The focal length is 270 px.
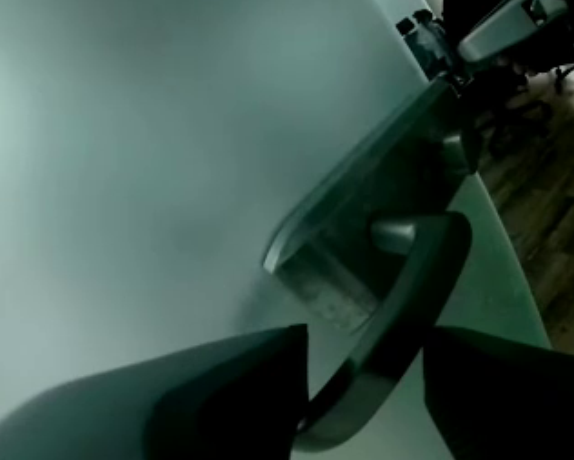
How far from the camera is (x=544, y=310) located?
735 millimetres

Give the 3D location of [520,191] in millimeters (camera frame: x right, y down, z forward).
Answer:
(1259, -184, 1126)

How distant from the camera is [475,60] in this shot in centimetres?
17.4

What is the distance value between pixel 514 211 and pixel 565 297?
563 millimetres

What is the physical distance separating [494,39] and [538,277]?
3.764 feet

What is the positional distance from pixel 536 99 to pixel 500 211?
129.2 cm

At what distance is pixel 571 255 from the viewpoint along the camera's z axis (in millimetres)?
737

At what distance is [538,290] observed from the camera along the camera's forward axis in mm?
792

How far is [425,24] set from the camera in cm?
197.9

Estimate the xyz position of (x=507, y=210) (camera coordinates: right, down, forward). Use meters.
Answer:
(1.151, -0.081, 1.132)

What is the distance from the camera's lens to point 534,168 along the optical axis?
111.7cm

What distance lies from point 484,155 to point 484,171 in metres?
0.201

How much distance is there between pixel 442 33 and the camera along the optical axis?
1.879 m

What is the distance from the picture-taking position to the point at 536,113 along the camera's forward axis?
1331mm

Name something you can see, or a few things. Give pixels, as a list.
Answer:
- handle [400, 280]
